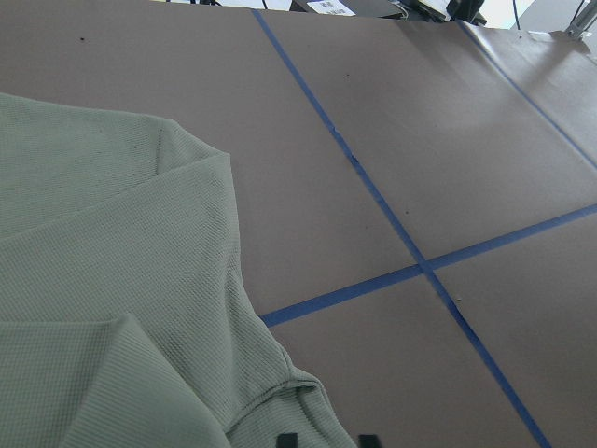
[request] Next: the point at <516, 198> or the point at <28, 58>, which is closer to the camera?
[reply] point at <28, 58>
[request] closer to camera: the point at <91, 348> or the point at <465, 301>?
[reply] point at <91, 348>
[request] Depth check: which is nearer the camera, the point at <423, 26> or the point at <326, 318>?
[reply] point at <326, 318>
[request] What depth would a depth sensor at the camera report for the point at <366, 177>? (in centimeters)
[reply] 43
